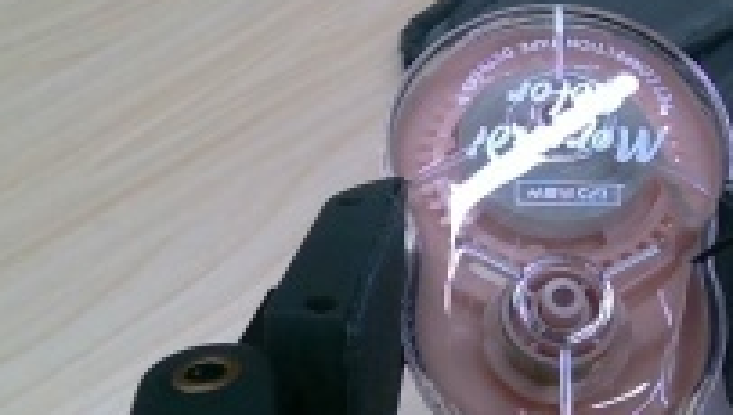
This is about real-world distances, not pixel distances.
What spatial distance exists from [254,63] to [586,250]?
249 millimetres

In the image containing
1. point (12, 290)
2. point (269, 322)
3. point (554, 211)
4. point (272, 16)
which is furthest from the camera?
point (272, 16)

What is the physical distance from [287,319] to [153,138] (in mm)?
252

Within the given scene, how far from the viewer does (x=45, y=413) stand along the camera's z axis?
259mm

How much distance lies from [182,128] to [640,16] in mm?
176

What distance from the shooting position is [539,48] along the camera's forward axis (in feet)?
0.387

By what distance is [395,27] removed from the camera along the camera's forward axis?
0.319m

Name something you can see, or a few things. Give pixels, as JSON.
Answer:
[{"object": "pink see-through correction tape dispenser", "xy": [554, 279]}]

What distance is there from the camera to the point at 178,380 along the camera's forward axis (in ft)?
0.236

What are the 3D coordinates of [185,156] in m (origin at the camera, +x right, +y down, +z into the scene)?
(-0.065, -0.019, 0.306)

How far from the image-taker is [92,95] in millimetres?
336

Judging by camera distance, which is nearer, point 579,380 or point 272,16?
point 579,380

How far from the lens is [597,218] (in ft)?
0.321

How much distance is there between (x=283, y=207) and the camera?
282 millimetres

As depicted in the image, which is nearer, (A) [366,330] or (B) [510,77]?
(A) [366,330]

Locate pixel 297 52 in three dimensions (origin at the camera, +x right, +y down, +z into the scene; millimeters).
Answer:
(-26, -62, 324)

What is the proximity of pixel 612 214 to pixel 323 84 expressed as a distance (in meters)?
0.223

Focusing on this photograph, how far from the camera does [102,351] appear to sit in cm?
26.6
